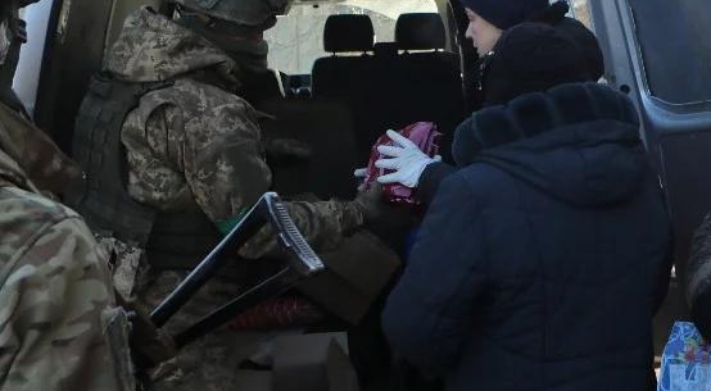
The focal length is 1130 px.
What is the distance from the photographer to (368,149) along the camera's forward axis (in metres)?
4.86

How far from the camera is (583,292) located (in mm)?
2173

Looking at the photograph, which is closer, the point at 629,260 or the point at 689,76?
the point at 629,260

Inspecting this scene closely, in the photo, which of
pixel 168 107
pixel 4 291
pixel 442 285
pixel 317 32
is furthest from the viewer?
pixel 317 32

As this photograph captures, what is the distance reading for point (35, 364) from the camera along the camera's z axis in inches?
51.9

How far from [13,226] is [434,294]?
3.17ft

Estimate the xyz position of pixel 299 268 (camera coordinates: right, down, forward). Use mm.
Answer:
(-93, 124, 1939)

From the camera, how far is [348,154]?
4.39m

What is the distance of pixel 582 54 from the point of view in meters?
2.35

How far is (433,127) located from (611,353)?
1.30 m

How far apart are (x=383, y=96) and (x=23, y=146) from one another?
3537 millimetres

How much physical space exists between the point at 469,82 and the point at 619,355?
9.42 feet

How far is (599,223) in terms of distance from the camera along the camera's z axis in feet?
7.19

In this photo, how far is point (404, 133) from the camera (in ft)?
12.0

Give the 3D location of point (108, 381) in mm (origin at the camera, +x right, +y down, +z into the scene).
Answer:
(-288, 219, 1363)

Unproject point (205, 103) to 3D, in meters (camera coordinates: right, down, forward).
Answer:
(-0.40, -0.25, 3.09)

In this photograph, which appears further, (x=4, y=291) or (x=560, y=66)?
(x=560, y=66)

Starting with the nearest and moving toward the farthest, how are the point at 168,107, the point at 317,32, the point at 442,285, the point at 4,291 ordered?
the point at 4,291 < the point at 442,285 < the point at 168,107 < the point at 317,32

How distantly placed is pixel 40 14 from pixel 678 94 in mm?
2008

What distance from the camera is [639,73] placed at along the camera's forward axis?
372 cm

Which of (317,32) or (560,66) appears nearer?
(560,66)

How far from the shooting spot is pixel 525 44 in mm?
2330

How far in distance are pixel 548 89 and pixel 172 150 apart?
1.20 metres
